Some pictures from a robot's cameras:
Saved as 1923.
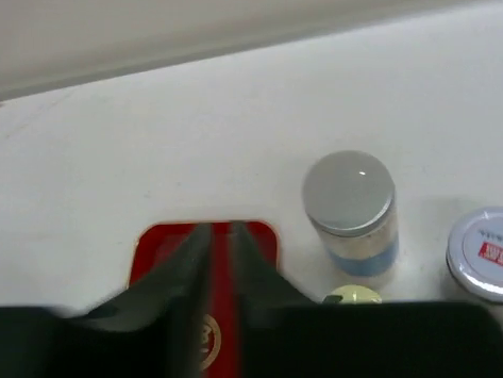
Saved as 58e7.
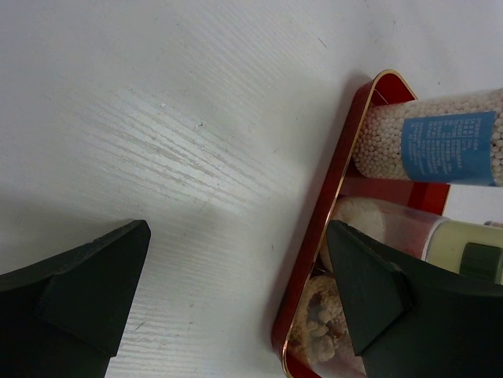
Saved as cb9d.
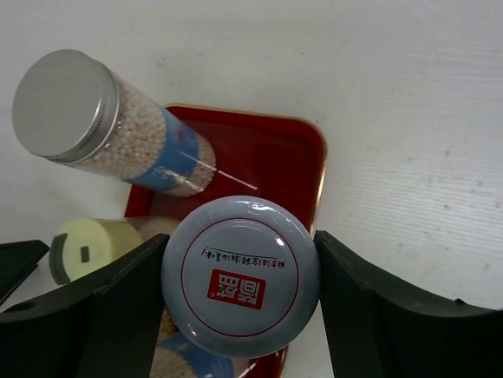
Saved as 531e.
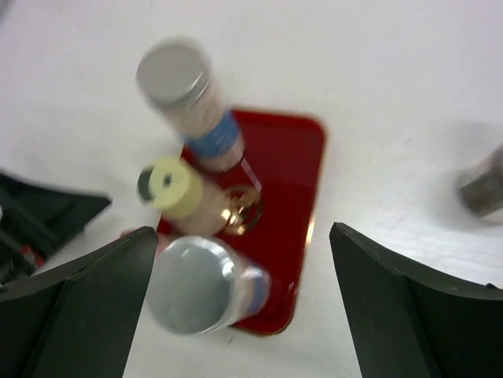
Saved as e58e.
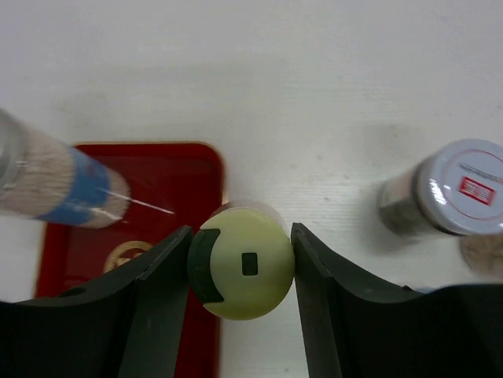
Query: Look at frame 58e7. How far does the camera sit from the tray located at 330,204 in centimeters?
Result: 20.9 centimeters.
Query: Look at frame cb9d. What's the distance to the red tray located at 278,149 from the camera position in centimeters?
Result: 29.3 centimeters.
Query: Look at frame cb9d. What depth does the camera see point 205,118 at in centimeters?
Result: 31.0 centimeters.
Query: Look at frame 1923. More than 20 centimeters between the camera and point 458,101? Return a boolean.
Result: True
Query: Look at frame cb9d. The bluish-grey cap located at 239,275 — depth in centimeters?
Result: 12.5 centimeters.
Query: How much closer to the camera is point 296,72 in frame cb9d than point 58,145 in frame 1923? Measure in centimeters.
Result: 31.9 centimeters.
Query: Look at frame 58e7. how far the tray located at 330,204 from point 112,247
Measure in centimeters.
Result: 14.3 centimeters.
